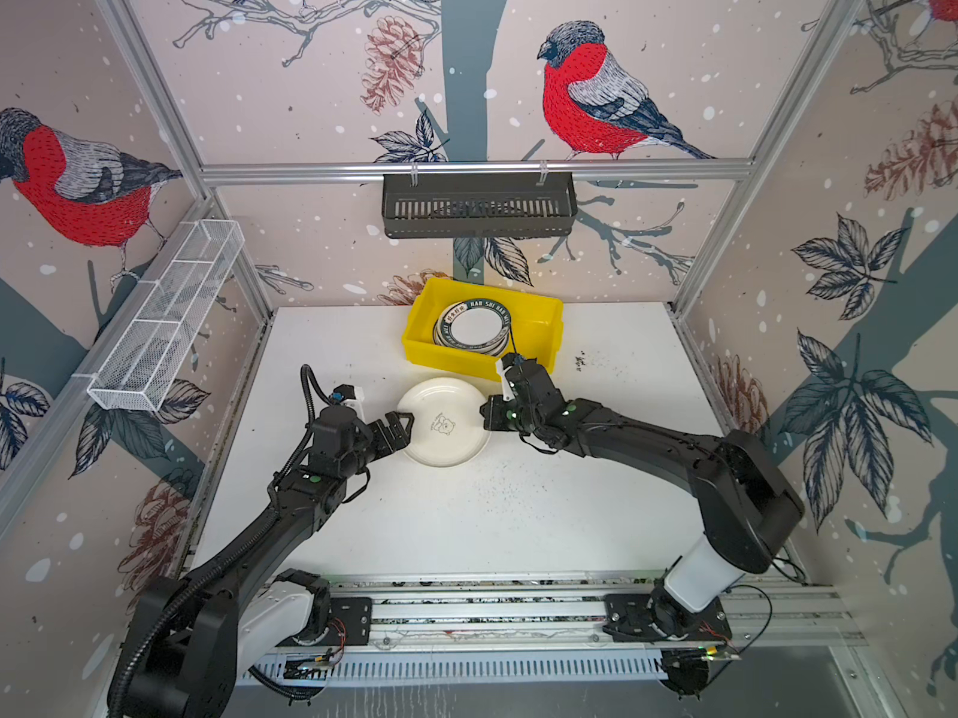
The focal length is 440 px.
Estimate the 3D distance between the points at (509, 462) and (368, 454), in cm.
33.9
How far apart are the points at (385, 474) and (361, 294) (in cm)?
55.3
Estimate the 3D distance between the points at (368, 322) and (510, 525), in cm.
67.9
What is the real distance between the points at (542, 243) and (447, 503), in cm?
69.9
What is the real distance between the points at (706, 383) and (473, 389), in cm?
66.3
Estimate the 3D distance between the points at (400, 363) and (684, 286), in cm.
82.8
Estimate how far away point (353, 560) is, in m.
0.83
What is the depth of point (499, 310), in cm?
114.5
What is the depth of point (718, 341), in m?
1.13
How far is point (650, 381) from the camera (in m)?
1.09
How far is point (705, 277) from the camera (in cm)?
117.7
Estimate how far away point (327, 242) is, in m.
1.13
